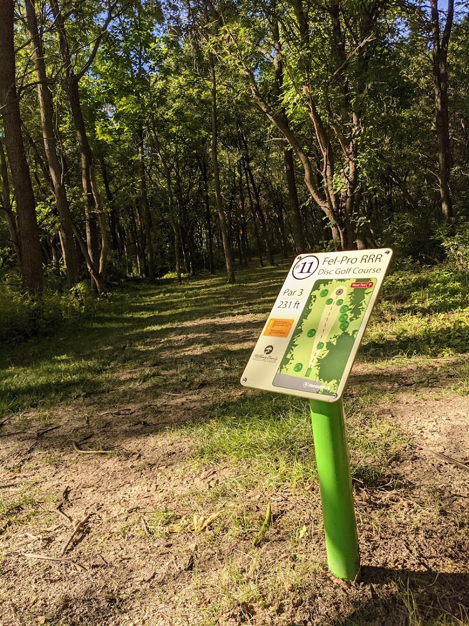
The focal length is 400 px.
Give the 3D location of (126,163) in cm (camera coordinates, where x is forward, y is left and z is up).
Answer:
(2181, 594, 821)

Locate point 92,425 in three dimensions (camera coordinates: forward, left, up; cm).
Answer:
(435, 156, -123)

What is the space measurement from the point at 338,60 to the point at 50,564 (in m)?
7.75

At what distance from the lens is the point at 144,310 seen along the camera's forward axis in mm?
12742

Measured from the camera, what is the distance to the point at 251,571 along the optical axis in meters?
2.12

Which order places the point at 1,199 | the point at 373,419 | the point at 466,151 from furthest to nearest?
the point at 466,151, the point at 1,199, the point at 373,419

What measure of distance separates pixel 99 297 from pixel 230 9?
982cm

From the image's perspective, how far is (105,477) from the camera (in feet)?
10.7

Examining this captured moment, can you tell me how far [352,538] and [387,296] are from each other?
764 centimetres

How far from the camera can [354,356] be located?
1632 mm

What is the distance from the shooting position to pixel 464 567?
201 centimetres

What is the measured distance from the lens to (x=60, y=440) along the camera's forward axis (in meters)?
4.04

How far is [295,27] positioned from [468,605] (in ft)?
27.2

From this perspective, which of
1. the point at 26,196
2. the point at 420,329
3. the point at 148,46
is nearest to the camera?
the point at 420,329

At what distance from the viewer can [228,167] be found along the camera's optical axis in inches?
1088

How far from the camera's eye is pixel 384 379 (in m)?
4.52

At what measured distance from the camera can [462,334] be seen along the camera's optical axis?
18.3 ft

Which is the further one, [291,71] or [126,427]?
[291,71]

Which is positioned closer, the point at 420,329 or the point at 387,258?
the point at 387,258

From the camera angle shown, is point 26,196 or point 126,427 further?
point 26,196

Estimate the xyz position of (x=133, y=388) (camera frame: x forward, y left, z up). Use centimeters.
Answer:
(535, 136, -101)

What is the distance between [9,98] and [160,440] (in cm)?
1025

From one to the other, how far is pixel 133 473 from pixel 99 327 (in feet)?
25.0
